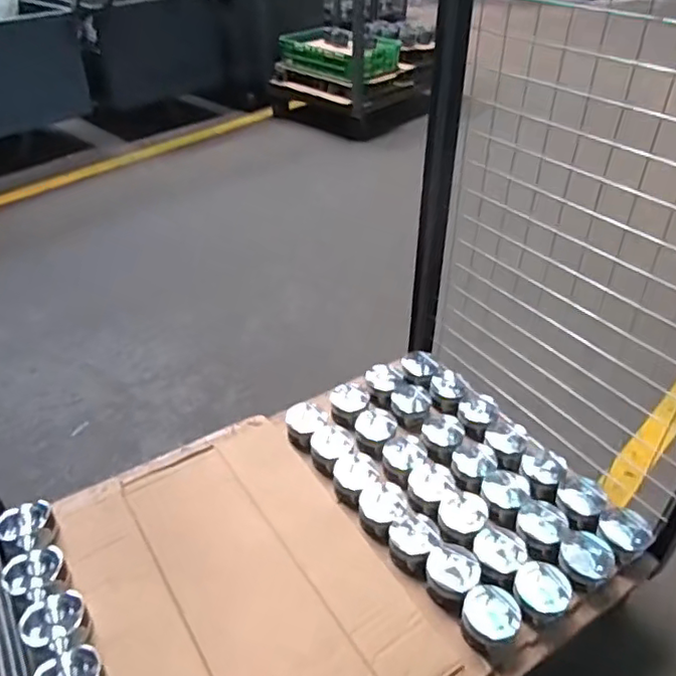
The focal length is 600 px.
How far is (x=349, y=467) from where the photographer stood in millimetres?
1144

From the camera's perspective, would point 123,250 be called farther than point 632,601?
Yes

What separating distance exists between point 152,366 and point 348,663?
1.219m

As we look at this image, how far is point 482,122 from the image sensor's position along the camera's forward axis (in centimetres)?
109.1

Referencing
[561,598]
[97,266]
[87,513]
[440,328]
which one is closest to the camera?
[561,598]

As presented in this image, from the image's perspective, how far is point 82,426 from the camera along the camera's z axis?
162.3 centimetres

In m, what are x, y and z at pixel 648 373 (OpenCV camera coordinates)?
(0.541, 0.062, 1.040)

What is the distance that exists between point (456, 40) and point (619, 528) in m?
0.899

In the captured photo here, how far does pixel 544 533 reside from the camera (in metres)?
1.038

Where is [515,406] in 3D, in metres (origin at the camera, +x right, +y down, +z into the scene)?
(0.372, 0.144, 1.251)

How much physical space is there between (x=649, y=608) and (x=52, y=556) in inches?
41.36

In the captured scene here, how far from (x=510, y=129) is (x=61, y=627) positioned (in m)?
1.064

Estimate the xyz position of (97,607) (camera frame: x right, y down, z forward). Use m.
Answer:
(-0.365, 0.408, 0.909)

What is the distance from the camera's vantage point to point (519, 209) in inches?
43.08

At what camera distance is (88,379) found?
1.786 m

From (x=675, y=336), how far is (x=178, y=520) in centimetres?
87.7

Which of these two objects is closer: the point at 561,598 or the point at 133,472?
the point at 561,598

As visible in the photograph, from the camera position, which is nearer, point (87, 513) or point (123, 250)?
point (87, 513)

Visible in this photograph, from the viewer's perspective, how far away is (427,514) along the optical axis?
42.13 inches

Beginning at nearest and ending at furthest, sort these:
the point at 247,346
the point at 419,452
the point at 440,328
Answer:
1. the point at 419,452
2. the point at 440,328
3. the point at 247,346

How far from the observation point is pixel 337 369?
1.833 meters

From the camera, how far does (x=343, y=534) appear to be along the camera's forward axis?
1006 mm

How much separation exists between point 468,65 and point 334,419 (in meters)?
0.728
